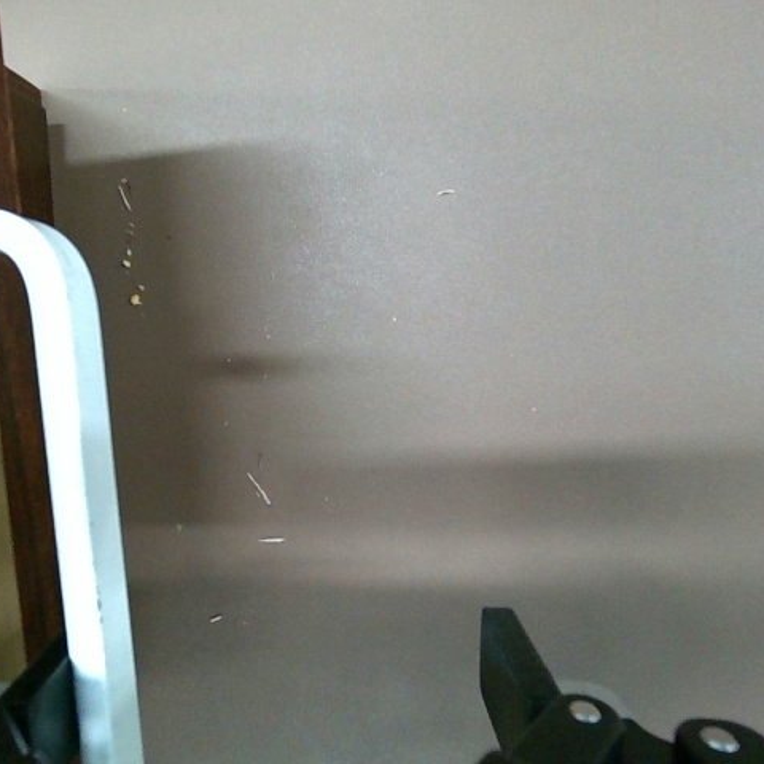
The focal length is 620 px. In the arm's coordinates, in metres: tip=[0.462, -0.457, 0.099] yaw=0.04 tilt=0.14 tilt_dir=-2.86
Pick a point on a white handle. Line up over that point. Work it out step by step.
White handle: at (56, 277)
Spot straight below the gripper: (349, 500)
Gap right in the image ≈ -0.035 m
Gap up in the image ≈ 0.089 m
Image right, in the arm's axes = (cos(yaw), sin(yaw)) = (cos(0.04), sin(0.04)) = (0.999, 0.040)
Image up, in the arm's axes = (-sin(yaw), cos(yaw)) = (-0.040, 0.999)
Move = gap right × image right + gap up × image up = -0.035 × (0.999, 0.040) + 0.089 × (-0.040, 0.999) = (-0.039, 0.088) m
Goal = tip + move = (0.462, -0.457) + (-0.039, 0.088) = (0.423, -0.369) m
Distance to move = √((-0.039)² + 0.088²) = 0.096 m
Lined up to begin with (within 0.02 m)? 0.096 ≥ 0.02, so no
